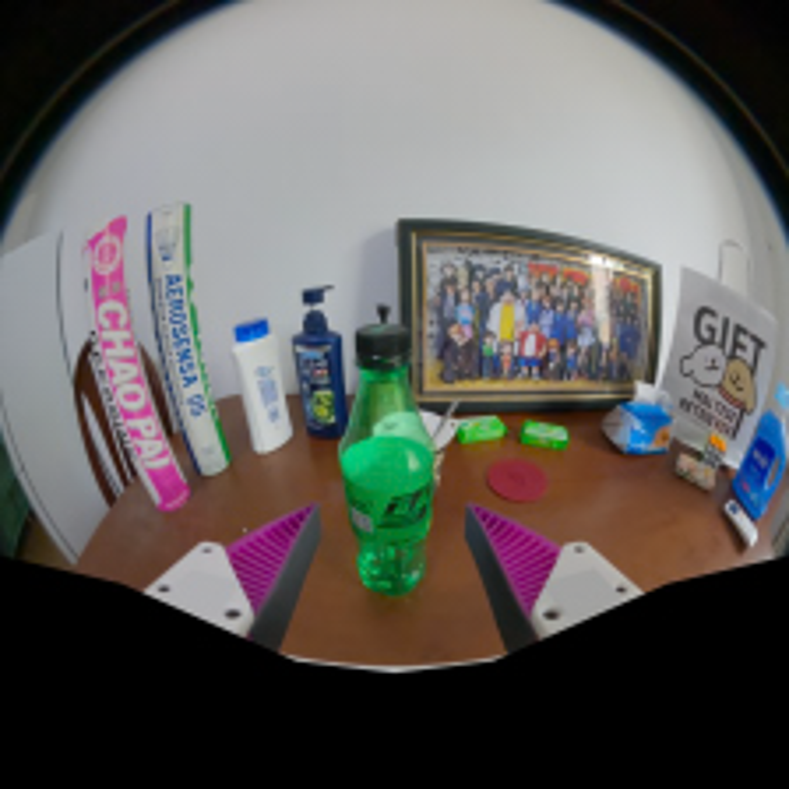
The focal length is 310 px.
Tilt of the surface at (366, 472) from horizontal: 70°
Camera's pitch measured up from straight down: 64°
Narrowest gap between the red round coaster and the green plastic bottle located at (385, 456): 16.6 cm
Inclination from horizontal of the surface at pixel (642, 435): 63°
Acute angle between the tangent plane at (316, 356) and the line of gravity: 6°
